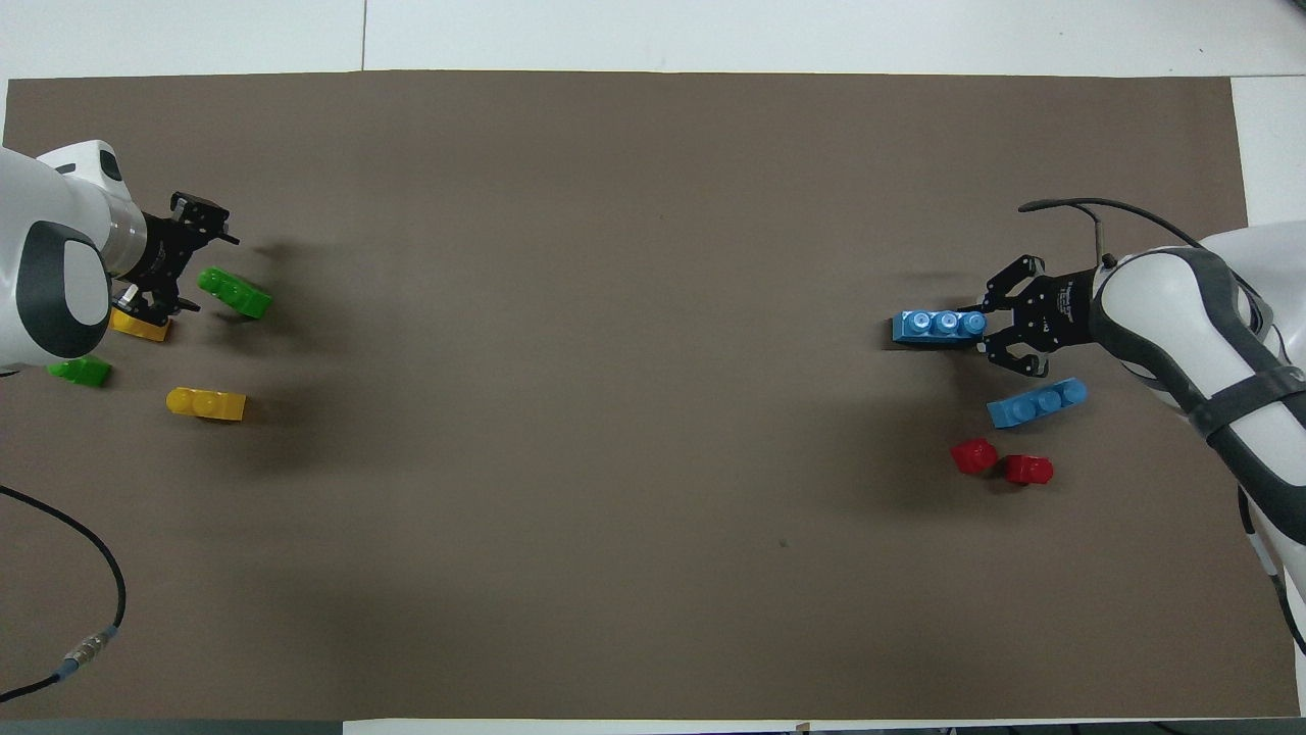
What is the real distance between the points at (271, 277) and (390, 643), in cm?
47.2
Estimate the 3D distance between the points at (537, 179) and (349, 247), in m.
0.250
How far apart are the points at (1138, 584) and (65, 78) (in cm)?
149.0
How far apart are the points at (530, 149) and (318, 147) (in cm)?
26.7
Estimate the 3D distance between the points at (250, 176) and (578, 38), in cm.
45.4
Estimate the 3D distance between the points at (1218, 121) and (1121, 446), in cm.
44.1
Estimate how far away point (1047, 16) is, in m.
0.916
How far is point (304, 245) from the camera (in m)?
0.878
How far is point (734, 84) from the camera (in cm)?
89.7
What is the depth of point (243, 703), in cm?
80.8
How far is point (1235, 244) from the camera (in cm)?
57.7
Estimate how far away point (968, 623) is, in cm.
82.1
